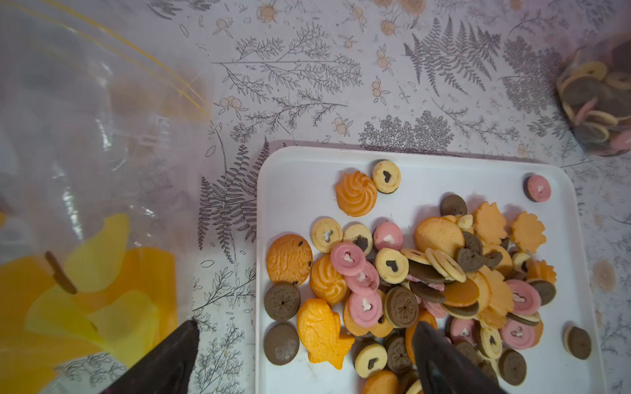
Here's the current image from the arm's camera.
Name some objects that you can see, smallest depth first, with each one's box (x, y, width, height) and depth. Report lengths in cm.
1. orange fish-shaped cookie: [297, 299, 58, 71], 17.7 cm
2. brown round cookie: [264, 323, 36, 42], 18.0 cm
3. brown round cookie: [264, 282, 37, 39], 18.3 cm
4. pink round cookie: [348, 291, 35, 37], 18.6 cm
5. pink round cookie: [344, 261, 36, 34], 18.7 cm
6. brown round cookie: [385, 286, 34, 42], 18.7 cm
7. orange swirl cookie: [309, 254, 39, 51], 18.9 cm
8. pink round cookie: [330, 242, 36, 34], 19.1 cm
9. white plastic tray: [255, 147, 351, 247], 20.3 cm
10. orange swirl cookie: [335, 171, 42, 46], 20.4 cm
11. pink round cookie: [505, 279, 37, 37], 20.8 cm
12. pink round cookie: [373, 222, 30, 29], 21.3 cm
13. brown round cookie: [498, 349, 29, 37], 22.2 cm
14. pink round cookie: [500, 318, 36, 32], 22.4 cm
15. orange flower-shaped cookie: [526, 260, 31, 25], 23.2 cm
16. orange flower-shaped cookie: [473, 202, 34, 43], 23.4 cm
17. brown round cookie: [440, 194, 27, 22], 23.6 cm
18. orange flower-shaped cookie: [510, 211, 37, 42], 24.2 cm
19. pink round cookie: [526, 175, 25, 27], 26.0 cm

